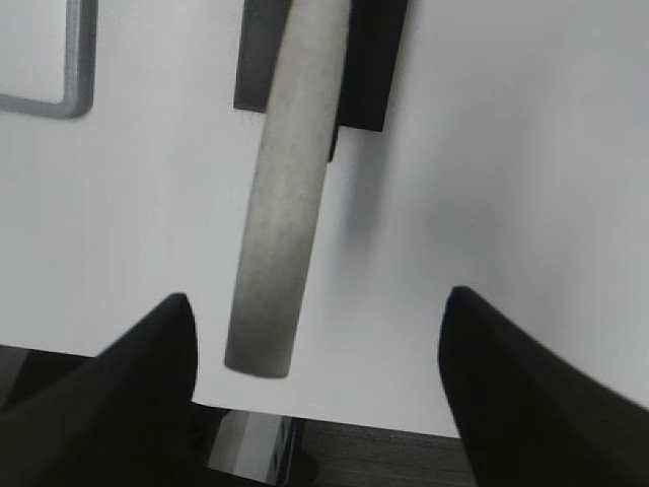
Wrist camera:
- What depth would a depth sensor at the camera report for the point at (560, 181), in cm?
- 27.9 centimetres
- Report the point-to-point distance between the point at (148, 412) and the point at (351, 366). [cm]
- 23.8 centimetres
- Tell which is farther away: the point at (351, 366) or the point at (236, 340).
- the point at (351, 366)
- The point at (51, 179) — depth, in cm?
- 27.3 centimetres
- distance from camera to the point at (335, 161), in cm?
- 27.3 centimetres
